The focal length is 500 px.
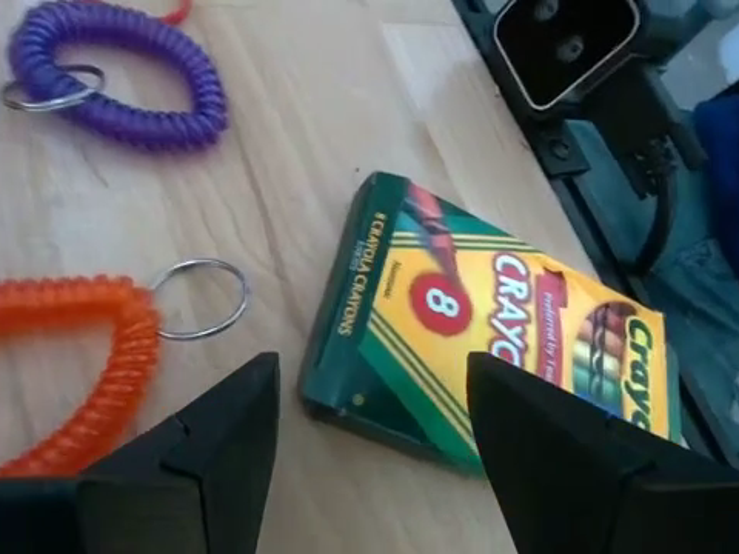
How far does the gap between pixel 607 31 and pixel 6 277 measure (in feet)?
0.60

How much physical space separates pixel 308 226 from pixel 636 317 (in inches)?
4.08

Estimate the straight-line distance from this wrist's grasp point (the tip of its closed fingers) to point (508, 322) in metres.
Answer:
0.05

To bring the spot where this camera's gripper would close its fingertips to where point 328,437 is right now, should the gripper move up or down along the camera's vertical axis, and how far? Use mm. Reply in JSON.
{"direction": "down", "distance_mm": 18}

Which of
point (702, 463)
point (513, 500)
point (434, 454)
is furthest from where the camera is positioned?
point (434, 454)

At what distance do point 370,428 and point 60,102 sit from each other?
106 mm

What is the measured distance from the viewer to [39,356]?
0.320 ft

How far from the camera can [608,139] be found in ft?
0.60

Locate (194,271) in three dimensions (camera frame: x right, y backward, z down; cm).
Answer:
(-4.3, -11.9, -0.1)

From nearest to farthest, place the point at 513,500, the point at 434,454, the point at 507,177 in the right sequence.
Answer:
the point at 513,500
the point at 434,454
the point at 507,177

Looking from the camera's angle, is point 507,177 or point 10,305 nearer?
point 10,305

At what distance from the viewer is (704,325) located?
1.736 feet

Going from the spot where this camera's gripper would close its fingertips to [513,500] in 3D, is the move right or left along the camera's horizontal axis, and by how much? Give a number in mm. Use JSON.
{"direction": "right", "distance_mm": 24}

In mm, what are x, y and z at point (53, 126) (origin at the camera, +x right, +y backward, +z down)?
(-79, -118, -38)

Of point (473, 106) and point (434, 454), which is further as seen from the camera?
point (473, 106)

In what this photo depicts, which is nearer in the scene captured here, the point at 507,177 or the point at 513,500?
the point at 513,500

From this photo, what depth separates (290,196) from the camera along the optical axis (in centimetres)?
14.0

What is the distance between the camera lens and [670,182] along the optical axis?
17.5 centimetres

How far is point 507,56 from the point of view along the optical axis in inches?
7.60

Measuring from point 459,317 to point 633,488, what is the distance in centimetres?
7.2

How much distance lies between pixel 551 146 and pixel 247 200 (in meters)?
0.12

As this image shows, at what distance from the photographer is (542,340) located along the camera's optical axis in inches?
5.44

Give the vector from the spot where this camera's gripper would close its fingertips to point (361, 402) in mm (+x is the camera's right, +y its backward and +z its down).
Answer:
(-2, 0, 7)

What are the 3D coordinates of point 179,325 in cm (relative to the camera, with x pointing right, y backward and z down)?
(-4.4, -11.2, 1.1)

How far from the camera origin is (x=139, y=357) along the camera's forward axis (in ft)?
0.33

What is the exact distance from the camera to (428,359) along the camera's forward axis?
12.1 cm

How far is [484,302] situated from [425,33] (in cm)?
11.8
